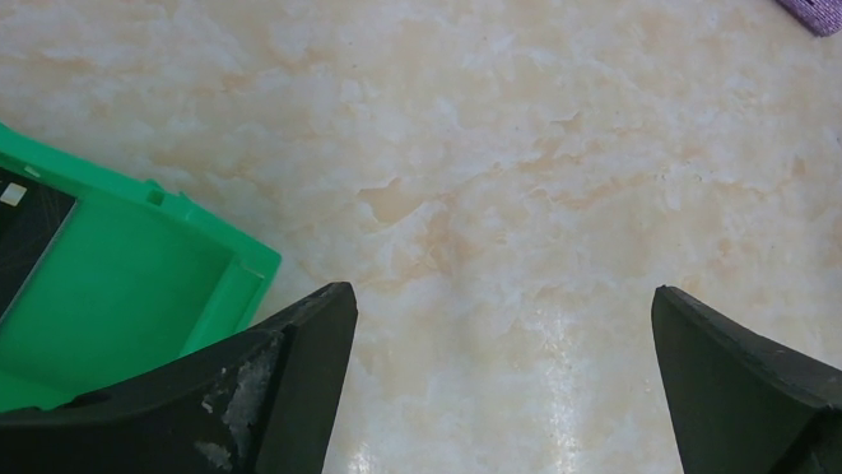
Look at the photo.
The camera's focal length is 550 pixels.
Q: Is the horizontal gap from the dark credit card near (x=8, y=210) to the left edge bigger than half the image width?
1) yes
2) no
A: 2
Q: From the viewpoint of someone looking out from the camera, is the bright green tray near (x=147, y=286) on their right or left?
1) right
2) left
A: 2
